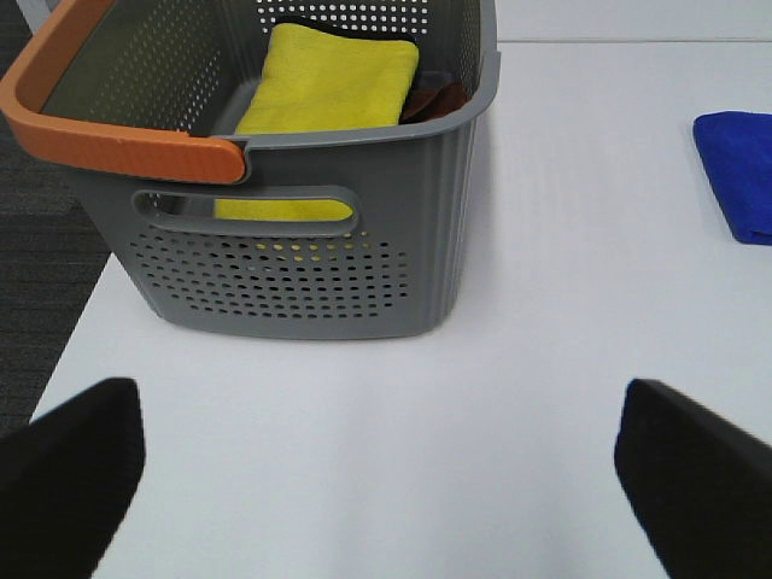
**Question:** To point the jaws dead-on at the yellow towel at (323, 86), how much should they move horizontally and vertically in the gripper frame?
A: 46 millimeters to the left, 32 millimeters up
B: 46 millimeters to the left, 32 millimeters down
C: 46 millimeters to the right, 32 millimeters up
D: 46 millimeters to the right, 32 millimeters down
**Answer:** A

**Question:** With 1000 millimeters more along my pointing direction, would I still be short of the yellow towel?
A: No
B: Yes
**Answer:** A

